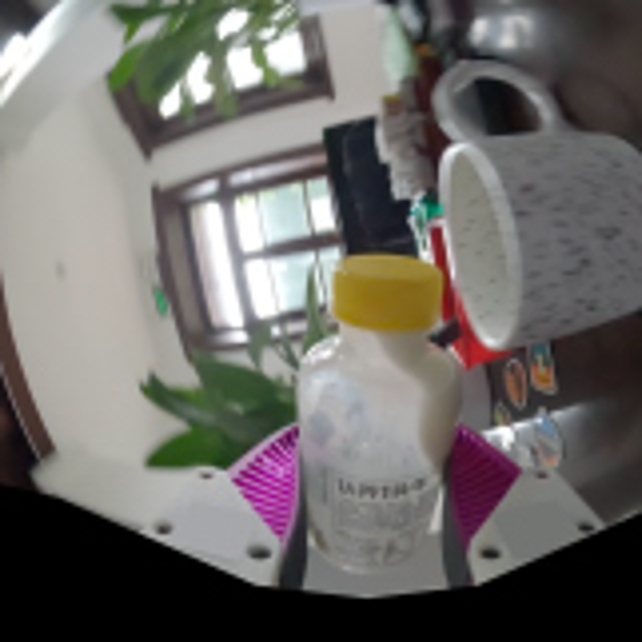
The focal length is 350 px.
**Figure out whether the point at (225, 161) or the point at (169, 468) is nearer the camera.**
point at (169, 468)

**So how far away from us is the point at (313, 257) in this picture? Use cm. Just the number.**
362.9

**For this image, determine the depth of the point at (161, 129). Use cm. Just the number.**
298.0

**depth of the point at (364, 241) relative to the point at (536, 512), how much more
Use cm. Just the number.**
91.6

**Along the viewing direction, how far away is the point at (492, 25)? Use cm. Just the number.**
16.0

